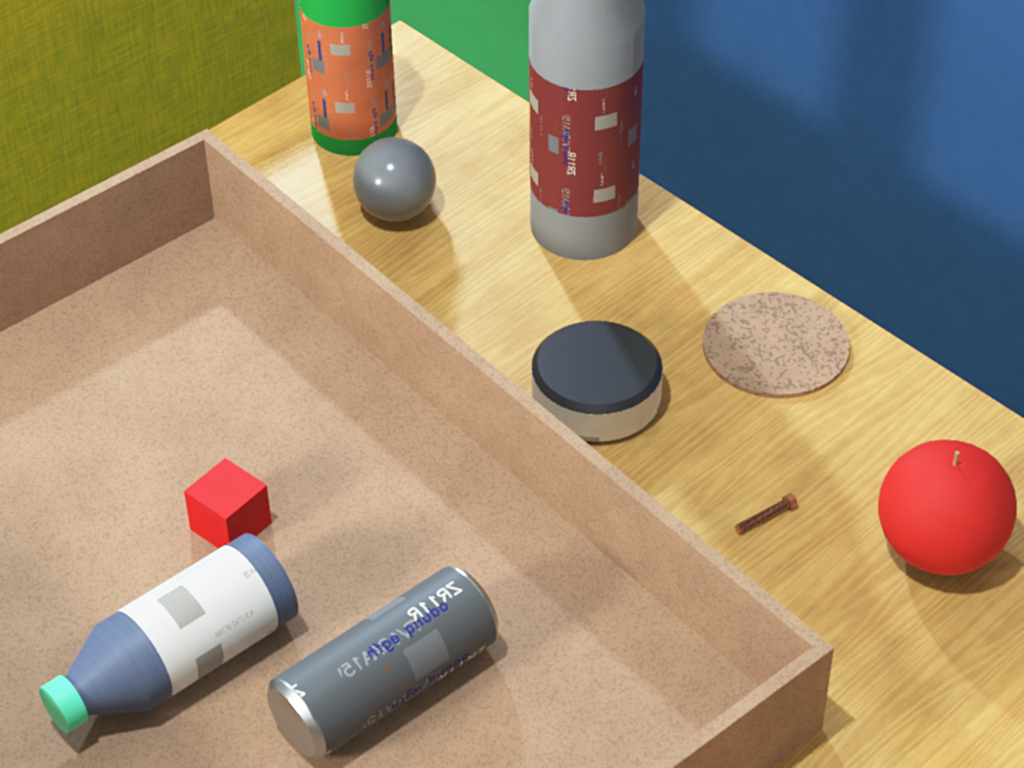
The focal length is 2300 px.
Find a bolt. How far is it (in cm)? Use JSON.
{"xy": [768, 512], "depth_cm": 143.1}
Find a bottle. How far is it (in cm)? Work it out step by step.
Pixel: (175, 634)
Edge pixels: (48, 713), (282, 566)
Apparent span = √((282 − 48)² + (713 − 566)²) = 276 px
Physical span ≈ 15.6 cm
Distance = focal length × physical span / apparent span = 2300 × 15.6 / 276 = 130.0 cm
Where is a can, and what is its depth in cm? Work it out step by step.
Pixel: (382, 662)
Edge pixels: (281, 729), (485, 593)
Apparent span = √((485 − 281)² + (729 − 593)²) = 245 px
Physical span ≈ 14.0 cm
Distance = focal length × physical span / apparent span = 2300 × 14.0 / 245 = 131.4 cm
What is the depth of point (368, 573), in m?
1.41
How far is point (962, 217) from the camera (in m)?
1.80
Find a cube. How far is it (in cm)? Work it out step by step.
Pixel: (227, 504)
Edge pixels: (203, 475), (250, 533)
Apparent span = √((250 − 203)² + (533 − 475)²) = 75 px
Physical span ≈ 4.6 cm
Distance = focal length × physical span / apparent span = 2300 × 4.6 / 75 = 141.1 cm
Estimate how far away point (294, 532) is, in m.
1.43
